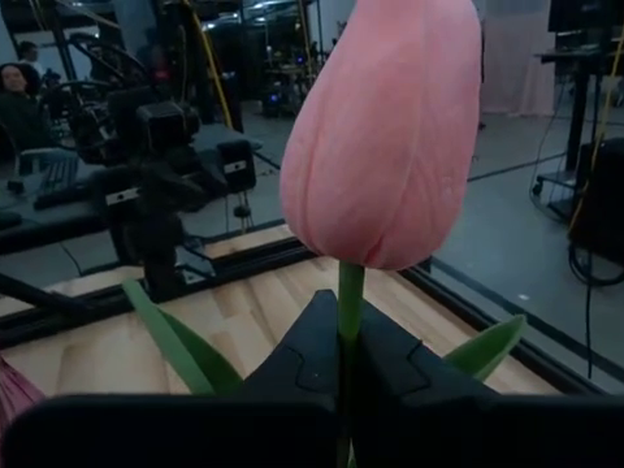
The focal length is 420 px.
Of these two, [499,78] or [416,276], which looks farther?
[499,78]

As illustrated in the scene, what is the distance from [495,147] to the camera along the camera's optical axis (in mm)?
4114

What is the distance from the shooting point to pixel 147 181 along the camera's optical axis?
0.434 m

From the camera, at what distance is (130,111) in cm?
48.5

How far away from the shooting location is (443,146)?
0.079 m

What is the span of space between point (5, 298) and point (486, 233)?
2.430 meters

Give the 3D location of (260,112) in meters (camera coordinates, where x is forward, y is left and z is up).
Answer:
(5.721, 0.706, 1.652)

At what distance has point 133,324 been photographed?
2.073 feet

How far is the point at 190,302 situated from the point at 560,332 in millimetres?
1616

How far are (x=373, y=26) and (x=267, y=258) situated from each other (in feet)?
2.290

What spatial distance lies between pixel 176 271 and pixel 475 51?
67.7cm

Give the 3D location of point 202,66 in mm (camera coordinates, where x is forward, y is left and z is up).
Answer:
(1250, 330, 500)

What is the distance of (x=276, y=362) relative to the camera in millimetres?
67

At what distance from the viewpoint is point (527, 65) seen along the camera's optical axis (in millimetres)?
4873

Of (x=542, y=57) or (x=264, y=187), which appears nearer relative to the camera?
(x=542, y=57)

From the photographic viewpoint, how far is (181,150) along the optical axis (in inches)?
18.53
